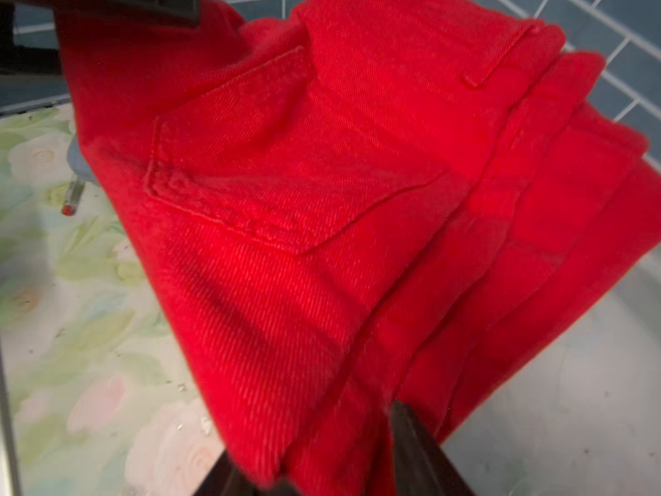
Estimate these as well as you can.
**What's the depth of the surface at column 141, row 164 in this frame?**
10.9 cm

**Tell me which of the surface at column 636, row 305 and the surface at column 115, row 384 sits nearer to the lens.**
the surface at column 115, row 384

**In this picture, how far from the camera is the surface at column 28, row 376?**
22.2 cm

**Work out which of the surface at column 270, row 350 and the surface at column 506, row 232 is closer to the camera.**
the surface at column 270, row 350

**How far into the scene is the surface at column 519, row 163, counting from the camera?**
15.6 cm

**Measure how far the surface at column 141, row 164 and the surface at column 270, row 350 are from each other.**
8.6 cm

